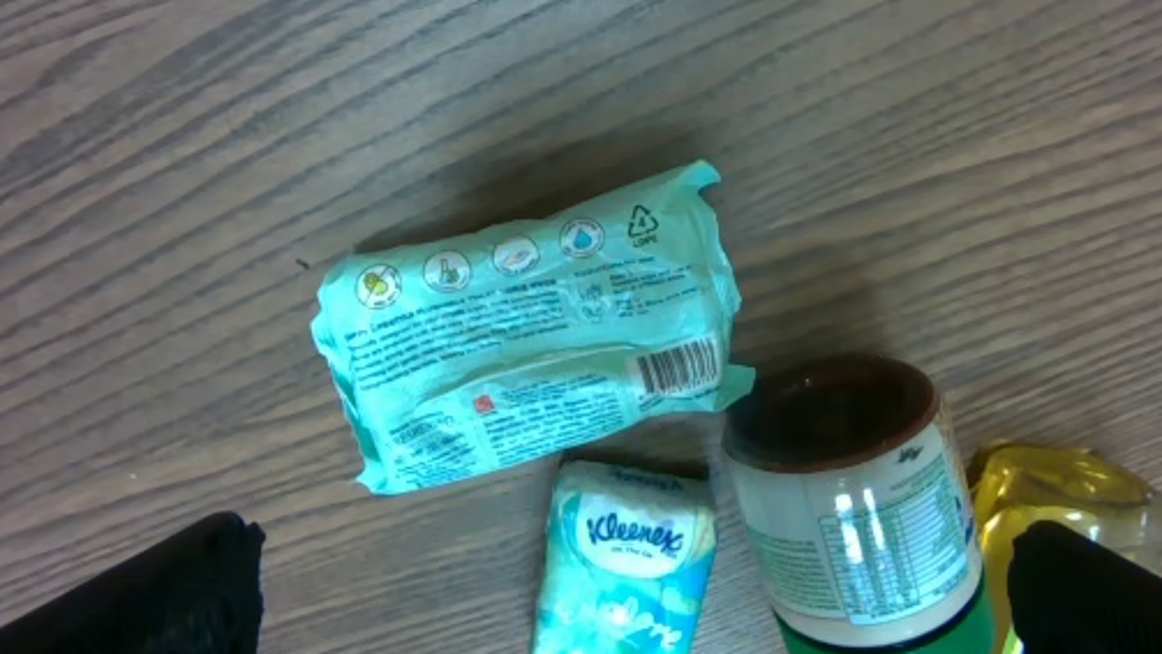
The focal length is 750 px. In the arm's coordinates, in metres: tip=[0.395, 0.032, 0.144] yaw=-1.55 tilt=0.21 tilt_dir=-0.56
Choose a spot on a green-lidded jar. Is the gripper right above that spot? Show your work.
Green-lidded jar: pixel (837, 444)
Where the gripper would land: (605, 293)
Error right in the image ≈ 0.060 m
Error up in the image ≈ -0.035 m
Image right, in the arm's axes = (cos(yaw), sin(yaw)) = (cos(-1.55), sin(-1.55)) = (0.021, -1.000)
Image up, in the arm's axes = (-sin(yaw), cos(yaw)) = (1.000, 0.021)
Move = error right × image right + error up × image up = 0.060 × (0.021, -1.000) + (-0.035) × (1.000, 0.021) = (-0.034, -0.061) m
Target = tip + move = (0.395, 0.032) + (-0.034, -0.061) = (0.361, -0.029) m
Length of the move = √((-0.034)² + (-0.061)²) = 0.070 m
Lined up (within 0.02 m)? 0.070 ≥ 0.02, so no
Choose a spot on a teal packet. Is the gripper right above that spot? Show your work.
Teal packet: pixel (525, 333)
Where the gripper would land: (605, 293)
Error right in the image ≈ -0.023 m
Error up in the image ≈ -0.012 m
Image right, in the arm's axes = (cos(yaw), sin(yaw)) = (cos(-1.55), sin(-1.55)) = (0.021, -1.000)
Image up, in the arm's axes = (-sin(yaw), cos(yaw)) = (1.000, 0.021)
Move = error right × image right + error up × image up = -0.023 × (0.021, -1.000) + (-0.012) × (1.000, 0.021) = (-0.012, 0.023) m
Target = tip + move = (0.395, 0.032) + (-0.012, 0.023) = (0.383, 0.055) m
Length of the move = √((-0.012)² + 0.023²) = 0.026 m
Lined up (within 0.02 m)? 0.026 ≥ 0.02, so no
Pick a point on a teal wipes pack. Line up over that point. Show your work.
Teal wipes pack: pixel (631, 530)
Where the gripper would land: (605, 293)
Error right in the image ≈ 0.007 m
Error up in the image ≈ -0.074 m
Image right, in the arm's axes = (cos(yaw), sin(yaw)) = (cos(-1.55), sin(-1.55)) = (0.021, -1.000)
Image up, in the arm's axes = (-sin(yaw), cos(yaw)) = (1.000, 0.021)
Move = error right × image right + error up × image up = 0.007 × (0.021, -1.000) + (-0.074) × (1.000, 0.021) = (-0.074, -0.009) m
Target = tip + move = (0.395, 0.032) + (-0.074, -0.009) = (0.321, 0.023) m
Length of the move = √((-0.074)² + (-0.009)²) = 0.075 m
Lined up already (within 0.02 m)? 0.075 ≥ 0.02, so no
